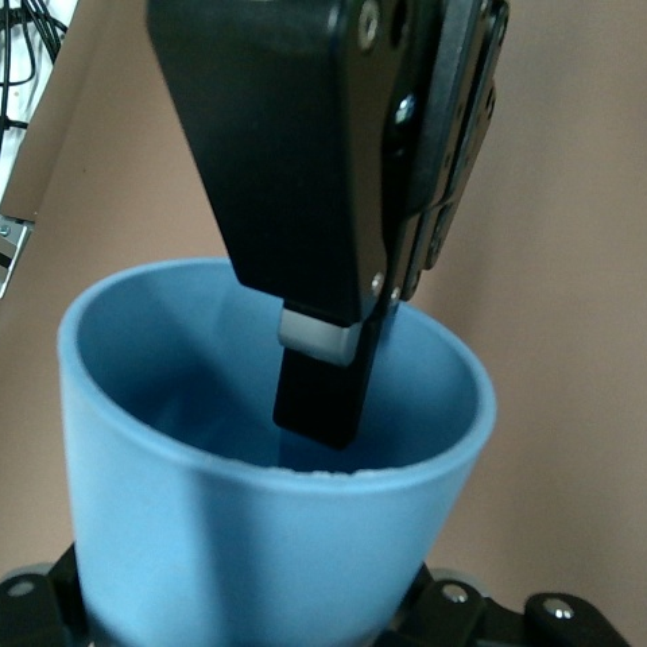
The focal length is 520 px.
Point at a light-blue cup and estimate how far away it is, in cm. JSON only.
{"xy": [229, 531], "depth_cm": 8.0}
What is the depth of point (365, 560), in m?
0.087
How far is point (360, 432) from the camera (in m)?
0.145
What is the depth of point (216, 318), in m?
0.136
